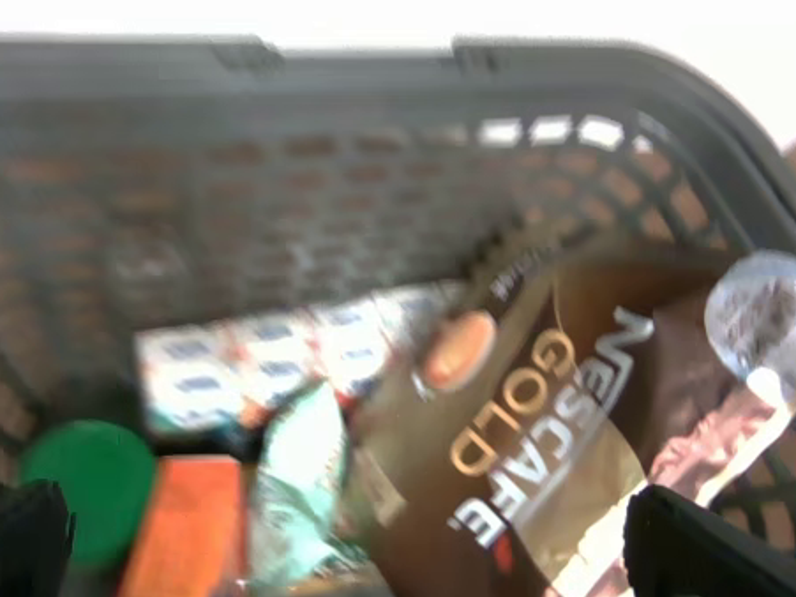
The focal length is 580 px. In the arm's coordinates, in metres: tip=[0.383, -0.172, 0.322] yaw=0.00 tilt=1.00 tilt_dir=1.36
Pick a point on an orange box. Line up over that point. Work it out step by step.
Orange box: at (179, 592)
Going straight down, the gripper lands at: (216, 585)
Offset right in the image ≈ -0.015 m
Offset up in the image ≈ -0.003 m
Image right, in the arm's axes = (cos(yaw), sin(yaw)) = (cos(0.00), sin(0.00)) = (1.000, 0.000)
Image up, in the arm's axes = (-sin(yaw), cos(yaw)) = (0.000, 1.000)
Move = offset right * image right + offset up * image up = -0.015 * (1.000, 0.000) + (-0.003) * (0.000, 1.000) = (-0.015, -0.003) m
Goal = tip + move = (0.383, -0.172) + (-0.015, -0.003) = (0.368, -0.175) m
Distance to move = sqrt((-0.015)^2 + (-0.003)^2) = 0.015 m
Lined up to begin with (within 0.02 m)? 0.015 < 0.02, so yes
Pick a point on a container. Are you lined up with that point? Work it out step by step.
Container: at (50, 196)
Going straight down, the gripper lands at: (216, 585)
Offset right in the image ≈ -0.090 m
Offset up in the image ≈ 0.139 m
Image right, in the arm's axes = (cos(yaw), sin(yaw)) = (cos(0.00), sin(0.00)) = (1.000, 0.000)
Image up, in the arm's axes = (-sin(yaw), cos(yaw)) = (0.000, 1.000)
Move = offset right * image right + offset up * image up = -0.090 * (1.000, 0.000) + 0.139 * (0.000, 1.000) = (-0.090, 0.139) m
Goal = tip + move = (0.383, -0.172) + (-0.090, 0.139) = (0.293, -0.033) m
Distance to move = sqrt((-0.090)^2 + 0.139^2) = 0.166 m
Lined up (within 0.02 m)? 0.166 >= 0.02, so no
